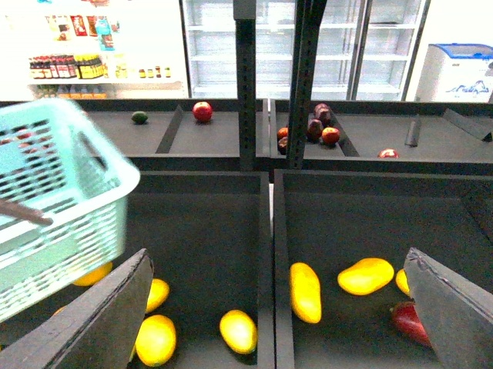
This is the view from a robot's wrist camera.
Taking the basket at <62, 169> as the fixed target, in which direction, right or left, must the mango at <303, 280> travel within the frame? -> left
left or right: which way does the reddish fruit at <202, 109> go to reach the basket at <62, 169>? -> left
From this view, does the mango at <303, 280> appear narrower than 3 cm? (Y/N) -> N
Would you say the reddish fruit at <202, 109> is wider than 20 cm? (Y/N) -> N
